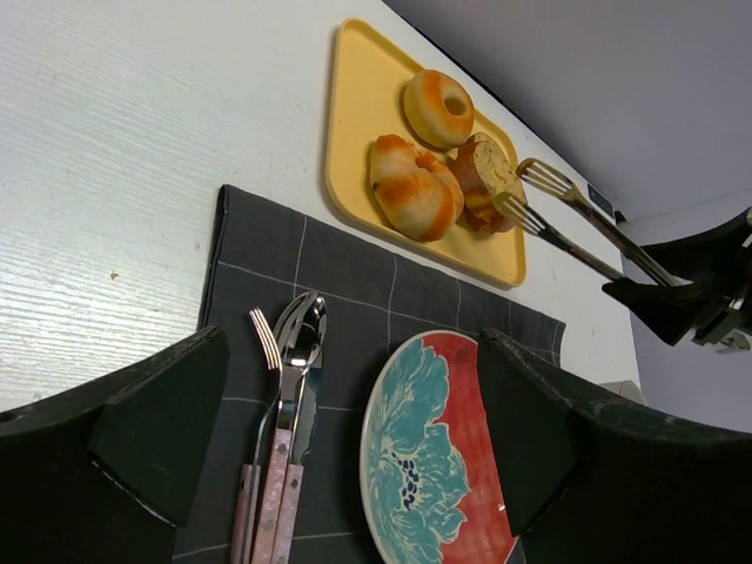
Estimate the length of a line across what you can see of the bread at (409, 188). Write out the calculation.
Real span ~ 9.5 cm
Edge pixels: (371, 156), (452, 223)
Span in the image = sqrt((452 - 371)**2 + (223 - 156)**2) = 105 px
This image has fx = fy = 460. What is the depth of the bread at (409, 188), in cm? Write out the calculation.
Distance from the camera = focal length * real span / span in the image = 460 * 9.5 / 105 = 41.6 cm
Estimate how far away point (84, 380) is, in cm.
24.6
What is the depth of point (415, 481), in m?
0.374
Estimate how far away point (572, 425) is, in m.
0.079
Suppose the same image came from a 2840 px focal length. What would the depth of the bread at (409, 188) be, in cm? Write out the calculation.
Distance from the camera = focal length * real span / span in the image = 2840 * 9.5 / 105 = 257.0 cm
